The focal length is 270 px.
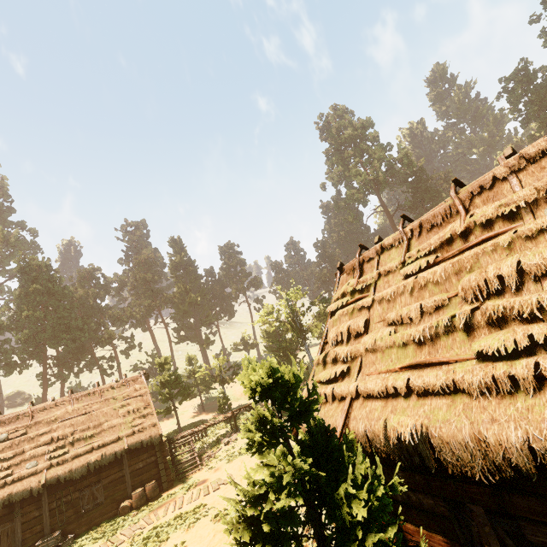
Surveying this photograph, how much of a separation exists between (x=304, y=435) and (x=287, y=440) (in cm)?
104

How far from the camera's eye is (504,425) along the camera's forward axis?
12.2 feet

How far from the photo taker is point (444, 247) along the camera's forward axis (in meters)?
6.83

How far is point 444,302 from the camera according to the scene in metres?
5.80

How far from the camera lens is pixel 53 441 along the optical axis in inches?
683

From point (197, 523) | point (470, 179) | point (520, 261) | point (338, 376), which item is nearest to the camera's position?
point (520, 261)

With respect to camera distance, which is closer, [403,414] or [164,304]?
[403,414]

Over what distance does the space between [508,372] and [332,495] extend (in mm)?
3191

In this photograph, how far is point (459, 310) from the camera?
17.7ft

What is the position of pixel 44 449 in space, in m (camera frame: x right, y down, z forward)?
(-14.03, 10.74, 16.72)

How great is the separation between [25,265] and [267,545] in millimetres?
53461

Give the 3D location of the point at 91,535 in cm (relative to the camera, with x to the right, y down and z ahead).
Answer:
(-989, 1420, 1483)

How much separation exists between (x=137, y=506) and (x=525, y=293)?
21.2m

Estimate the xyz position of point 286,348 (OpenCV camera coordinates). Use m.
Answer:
(1.89, 10.69, 39.09)

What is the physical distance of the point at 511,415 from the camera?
3.72 m

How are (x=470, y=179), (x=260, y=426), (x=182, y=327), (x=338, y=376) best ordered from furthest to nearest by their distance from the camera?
(x=470, y=179)
(x=182, y=327)
(x=338, y=376)
(x=260, y=426)

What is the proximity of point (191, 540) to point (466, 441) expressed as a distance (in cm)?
1234

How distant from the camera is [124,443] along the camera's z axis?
17.5 metres

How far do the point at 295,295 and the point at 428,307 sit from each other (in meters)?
32.2

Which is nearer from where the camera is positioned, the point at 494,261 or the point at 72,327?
the point at 494,261

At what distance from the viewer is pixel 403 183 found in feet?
189

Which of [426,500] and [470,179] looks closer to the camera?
[426,500]

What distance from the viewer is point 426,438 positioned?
4.58 meters
